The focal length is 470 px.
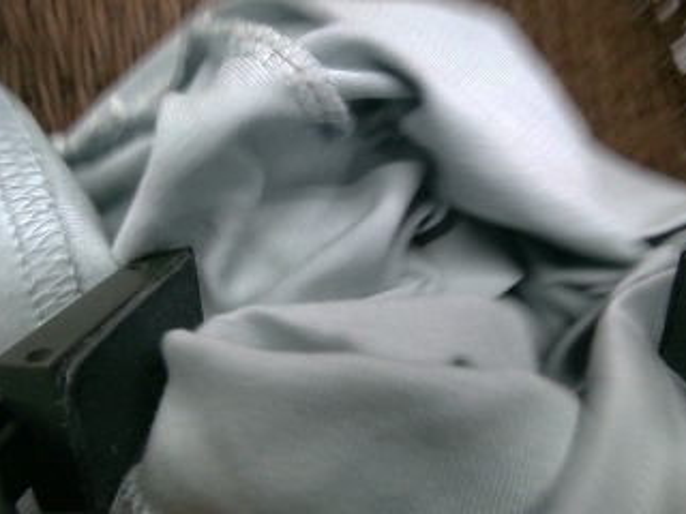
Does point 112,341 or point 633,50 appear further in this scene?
point 633,50

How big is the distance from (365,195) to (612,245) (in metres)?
0.066

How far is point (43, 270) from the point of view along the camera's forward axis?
0.100 m

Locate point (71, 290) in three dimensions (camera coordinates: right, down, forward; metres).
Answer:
(-0.055, 0.007, 0.100)

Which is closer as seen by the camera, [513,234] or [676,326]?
[676,326]

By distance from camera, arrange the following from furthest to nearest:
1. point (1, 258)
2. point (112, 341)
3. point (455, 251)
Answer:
point (455, 251)
point (1, 258)
point (112, 341)

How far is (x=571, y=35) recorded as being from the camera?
0.171 metres

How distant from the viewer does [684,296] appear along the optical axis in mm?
84

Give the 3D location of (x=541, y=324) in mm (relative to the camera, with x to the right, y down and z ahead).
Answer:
(55, 19, 123)

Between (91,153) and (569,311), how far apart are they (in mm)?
134

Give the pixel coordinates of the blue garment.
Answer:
(401, 354)

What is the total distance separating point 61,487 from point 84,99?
0.148 m

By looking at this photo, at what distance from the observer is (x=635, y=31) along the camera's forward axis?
17.1cm

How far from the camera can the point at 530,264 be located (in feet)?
0.430

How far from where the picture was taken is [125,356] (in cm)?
7.4

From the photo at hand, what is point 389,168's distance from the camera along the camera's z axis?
13.3 cm

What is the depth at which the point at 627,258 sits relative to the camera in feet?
0.359

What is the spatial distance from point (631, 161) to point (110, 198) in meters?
0.172
